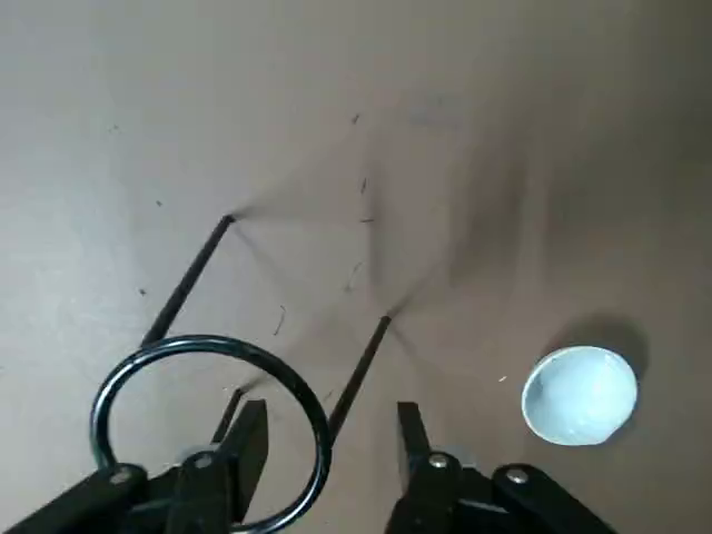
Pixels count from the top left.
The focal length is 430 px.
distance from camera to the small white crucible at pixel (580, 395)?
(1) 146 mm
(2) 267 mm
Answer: 2
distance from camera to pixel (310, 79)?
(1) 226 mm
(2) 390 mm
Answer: 1
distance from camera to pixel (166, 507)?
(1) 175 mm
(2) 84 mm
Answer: 2
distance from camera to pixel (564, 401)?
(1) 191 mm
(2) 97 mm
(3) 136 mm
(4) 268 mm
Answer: 4
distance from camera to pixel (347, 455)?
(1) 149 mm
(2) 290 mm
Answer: 2
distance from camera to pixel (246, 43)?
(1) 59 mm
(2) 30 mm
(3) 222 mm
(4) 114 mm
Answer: 3
